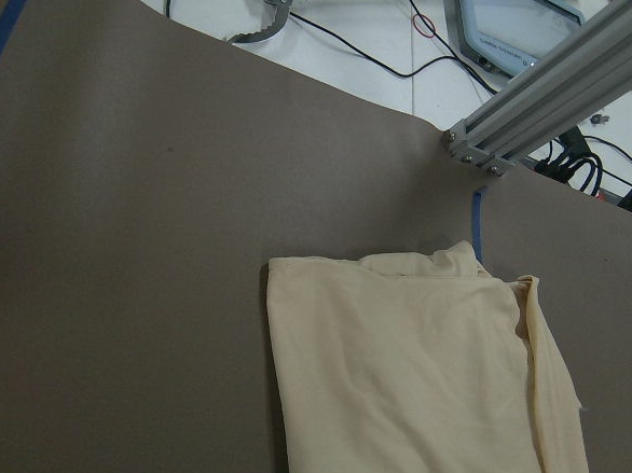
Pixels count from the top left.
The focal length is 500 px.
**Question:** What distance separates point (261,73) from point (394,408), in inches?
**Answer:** About 11.2 in apart.

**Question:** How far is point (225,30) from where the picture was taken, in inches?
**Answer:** Maybe 22.1 in.

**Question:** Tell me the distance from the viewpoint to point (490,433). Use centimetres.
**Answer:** Close to 38.1 cm.

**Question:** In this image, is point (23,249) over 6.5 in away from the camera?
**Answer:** yes

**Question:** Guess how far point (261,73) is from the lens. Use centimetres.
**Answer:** Around 41.8 cm.

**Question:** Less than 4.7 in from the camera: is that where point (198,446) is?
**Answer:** no

